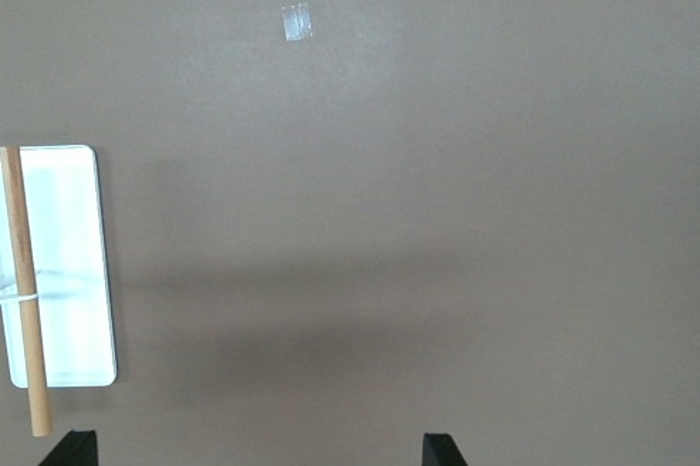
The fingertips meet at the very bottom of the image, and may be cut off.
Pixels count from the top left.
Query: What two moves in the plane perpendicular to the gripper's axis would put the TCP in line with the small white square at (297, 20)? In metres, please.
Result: You'd move 0.010 metres to the right and 0.228 metres up.
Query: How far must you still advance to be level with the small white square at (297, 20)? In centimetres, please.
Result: That'd be 35.6 centimetres.
